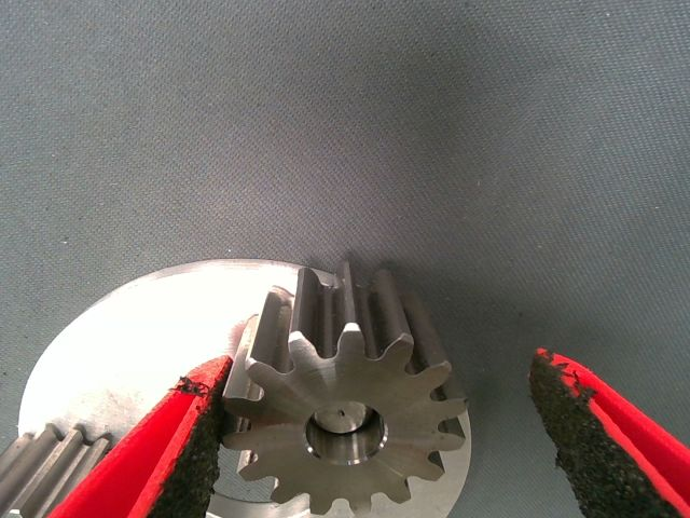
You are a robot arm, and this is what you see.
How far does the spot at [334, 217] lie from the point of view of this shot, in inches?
4
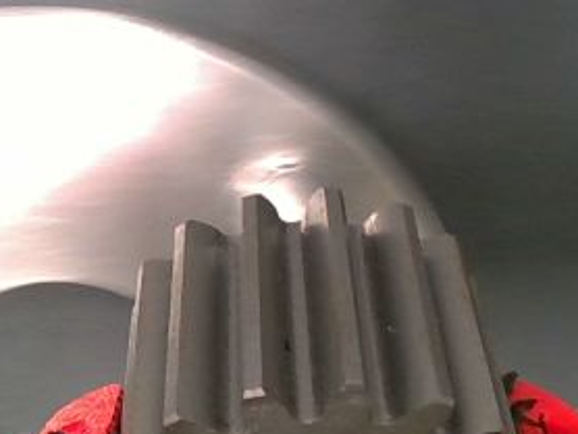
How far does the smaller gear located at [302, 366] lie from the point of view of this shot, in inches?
3
